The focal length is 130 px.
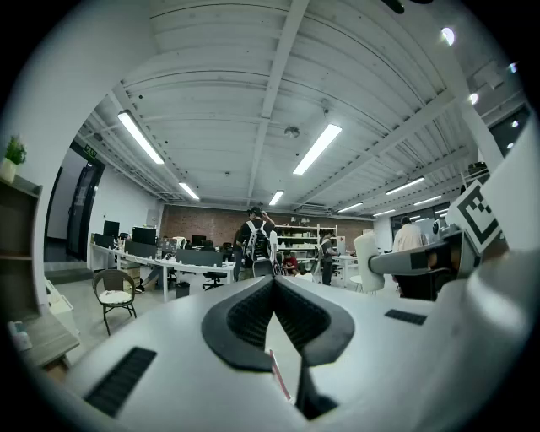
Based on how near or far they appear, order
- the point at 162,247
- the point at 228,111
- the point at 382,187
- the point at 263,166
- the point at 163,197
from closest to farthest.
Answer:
1. the point at 228,111
2. the point at 162,247
3. the point at 263,166
4. the point at 382,187
5. the point at 163,197

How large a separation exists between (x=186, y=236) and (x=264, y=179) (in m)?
3.225

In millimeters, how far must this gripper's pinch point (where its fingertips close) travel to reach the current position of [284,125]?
1823

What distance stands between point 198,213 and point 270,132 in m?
3.607

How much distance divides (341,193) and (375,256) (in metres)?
3.968

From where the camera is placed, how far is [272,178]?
297.3cm

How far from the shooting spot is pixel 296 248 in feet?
13.558

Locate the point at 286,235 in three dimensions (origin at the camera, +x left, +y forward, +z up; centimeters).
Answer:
(-54.7, 414.8, -70.5)

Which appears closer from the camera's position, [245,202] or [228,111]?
[228,111]

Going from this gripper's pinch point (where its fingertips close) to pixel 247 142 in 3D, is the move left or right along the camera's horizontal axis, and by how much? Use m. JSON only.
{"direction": "left", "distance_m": 0.371}

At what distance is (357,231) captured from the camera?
4.201 m

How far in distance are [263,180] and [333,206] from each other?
2.735 m

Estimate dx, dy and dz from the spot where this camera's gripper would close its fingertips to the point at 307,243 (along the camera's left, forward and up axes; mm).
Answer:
(-1280, 4090, -937)

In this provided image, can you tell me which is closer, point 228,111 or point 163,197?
point 228,111

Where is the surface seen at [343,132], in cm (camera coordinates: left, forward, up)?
(-110.9, 155.7, 124.2)

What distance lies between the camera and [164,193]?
3.518 m

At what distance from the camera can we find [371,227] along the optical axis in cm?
425.3

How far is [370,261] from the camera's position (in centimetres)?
14.3

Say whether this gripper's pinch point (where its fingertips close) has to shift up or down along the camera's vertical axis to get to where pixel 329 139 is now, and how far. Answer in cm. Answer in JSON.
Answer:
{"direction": "up", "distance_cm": 96.7}

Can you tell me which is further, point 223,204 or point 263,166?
point 223,204

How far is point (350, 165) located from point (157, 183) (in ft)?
15.696

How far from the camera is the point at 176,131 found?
152.6 cm

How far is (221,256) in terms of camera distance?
185.7cm

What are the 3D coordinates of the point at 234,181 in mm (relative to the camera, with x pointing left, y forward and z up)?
(906, 3183, 852)

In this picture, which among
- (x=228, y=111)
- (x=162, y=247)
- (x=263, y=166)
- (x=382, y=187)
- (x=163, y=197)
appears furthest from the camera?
(x=163, y=197)

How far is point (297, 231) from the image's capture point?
4.205m

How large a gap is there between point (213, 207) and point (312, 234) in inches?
137.56
